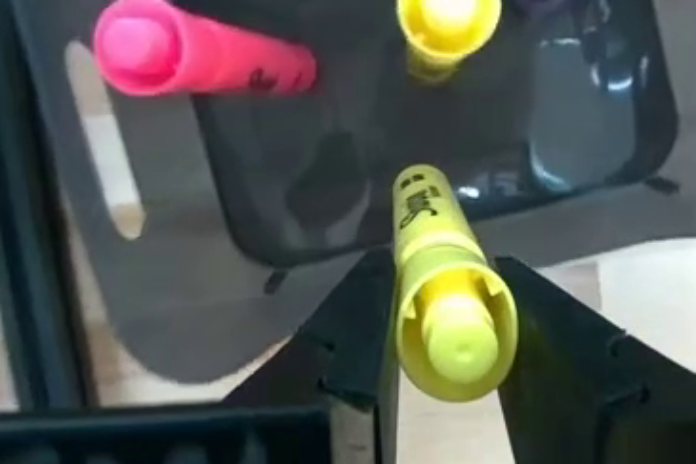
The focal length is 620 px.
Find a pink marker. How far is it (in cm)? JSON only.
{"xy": [168, 52], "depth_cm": 11.3}
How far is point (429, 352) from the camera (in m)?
0.083
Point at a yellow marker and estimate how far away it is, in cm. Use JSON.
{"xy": [456, 314], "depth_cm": 8.3}
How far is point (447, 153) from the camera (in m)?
0.234
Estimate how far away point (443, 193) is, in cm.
14.2
